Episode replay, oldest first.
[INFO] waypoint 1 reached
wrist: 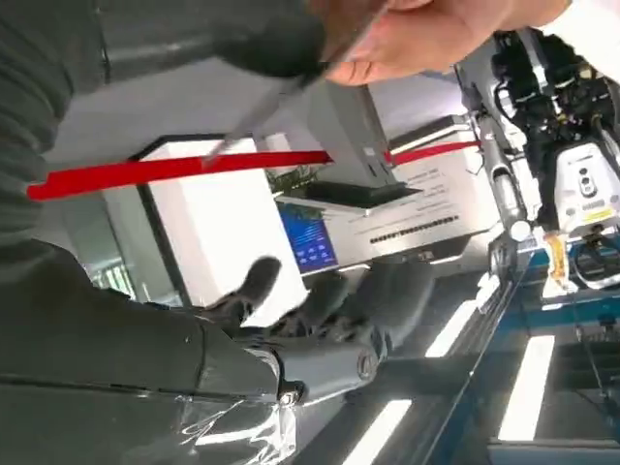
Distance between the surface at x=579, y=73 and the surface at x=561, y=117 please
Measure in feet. Measured point to point, the surface at x=579, y=73 and the surface at x=561, y=117 are 0.7 ft apart.
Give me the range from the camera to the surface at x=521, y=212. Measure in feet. The camera sees the surface at x=521, y=212 at a depth of 6.1 ft.
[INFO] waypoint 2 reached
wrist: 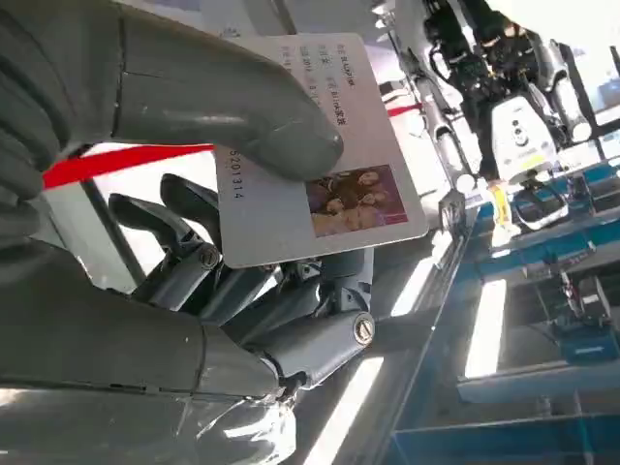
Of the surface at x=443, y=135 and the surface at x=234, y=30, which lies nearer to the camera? Between the surface at x=234, y=30 and the surface at x=443, y=135, the nearer to the camera turns out to be the surface at x=234, y=30.
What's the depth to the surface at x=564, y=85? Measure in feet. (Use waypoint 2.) As far as I can tell, the surface at x=564, y=85 is 6.4 ft from the camera.
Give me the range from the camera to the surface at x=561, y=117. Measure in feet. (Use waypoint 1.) Looking through the camera, the surface at x=561, y=117 is about 6.0 ft away.
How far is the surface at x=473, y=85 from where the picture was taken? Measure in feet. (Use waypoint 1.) From the lens, the surface at x=473, y=85 is about 6.4 ft away.
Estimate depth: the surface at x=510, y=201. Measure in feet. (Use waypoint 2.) From where the picture was taken, the surface at x=510, y=201 is about 6.7 ft away.
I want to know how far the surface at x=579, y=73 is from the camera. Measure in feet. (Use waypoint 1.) The surface at x=579, y=73 sits 5.9 ft from the camera.
